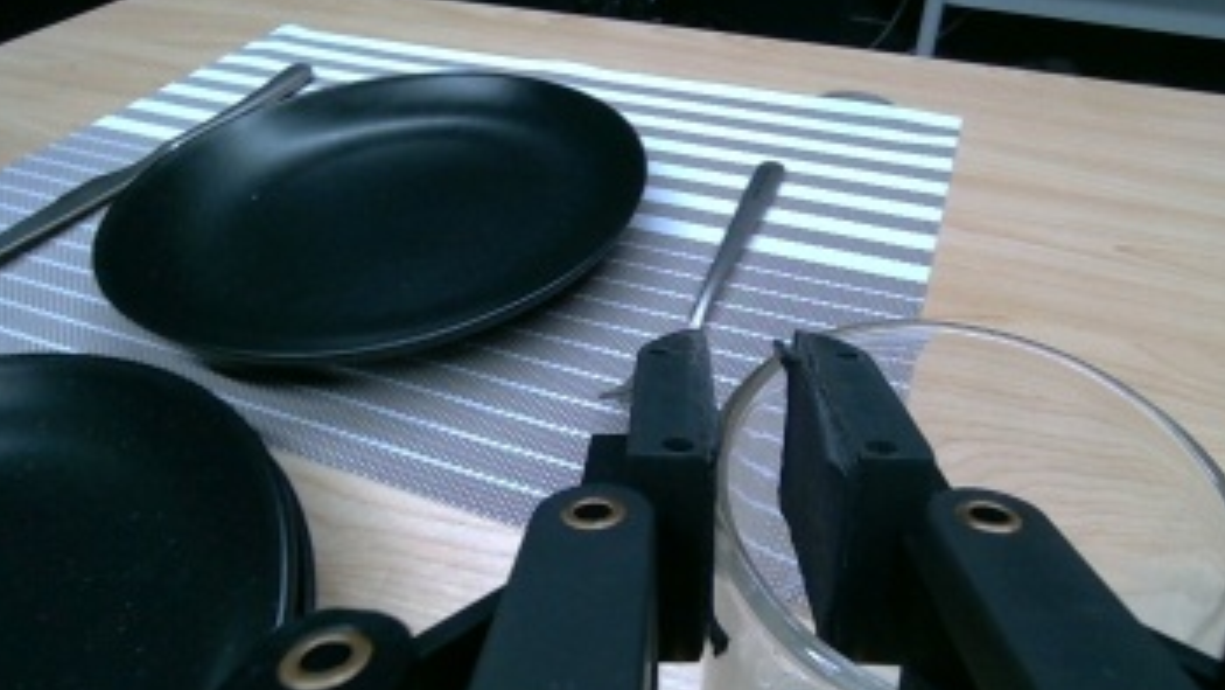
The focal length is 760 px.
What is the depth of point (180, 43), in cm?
49.1
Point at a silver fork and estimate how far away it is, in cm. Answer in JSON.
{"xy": [761, 190], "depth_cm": 33.6}
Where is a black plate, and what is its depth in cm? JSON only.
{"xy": [400, 204], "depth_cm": 32.7}
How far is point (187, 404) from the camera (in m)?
0.21
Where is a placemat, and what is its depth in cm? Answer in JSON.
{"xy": [460, 422], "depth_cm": 24.6}
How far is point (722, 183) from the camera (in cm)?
35.0
